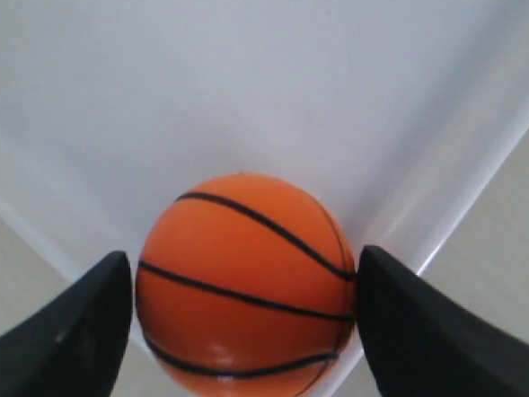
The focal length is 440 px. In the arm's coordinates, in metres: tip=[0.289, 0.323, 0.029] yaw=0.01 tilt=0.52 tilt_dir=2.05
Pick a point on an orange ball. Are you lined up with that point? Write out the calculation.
Orange ball: at (242, 234)
Going straight down, the gripper lands at: (249, 287)
Error right in the picture ~ 0.002 m
Error up in the picture ~ 0.015 m
Picture right, in the arm's axes = (cos(yaw), sin(yaw)) = (cos(0.01), sin(0.01)) = (1.000, 0.010)
Picture up, in the arm's axes = (-sin(yaw), cos(yaw)) = (-0.010, 1.000)
Move = error right * picture right + error up * picture up = 0.002 * (1.000, 0.010) + 0.015 * (-0.010, 1.000) = (0.002, 0.015) m
Target = tip + move = (0.289, 0.323) + (0.002, 0.015) = (0.291, 0.338) m
Length of the move = sqrt(0.002**2 + 0.015**2) = 0.015 m
Lined up (within 0.02 m)? 0.015 < 0.02, so yes
